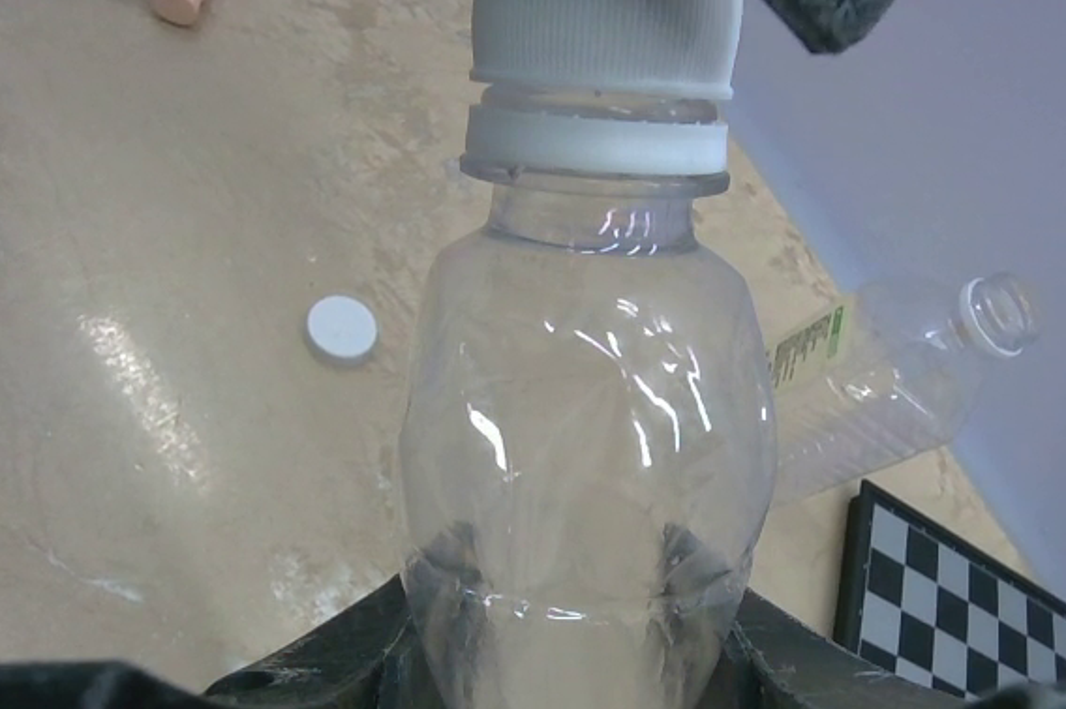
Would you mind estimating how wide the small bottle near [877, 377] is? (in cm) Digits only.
8.9
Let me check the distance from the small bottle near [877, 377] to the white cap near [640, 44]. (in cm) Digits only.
33.0
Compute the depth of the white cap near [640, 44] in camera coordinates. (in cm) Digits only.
7.2
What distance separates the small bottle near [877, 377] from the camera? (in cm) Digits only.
36.9
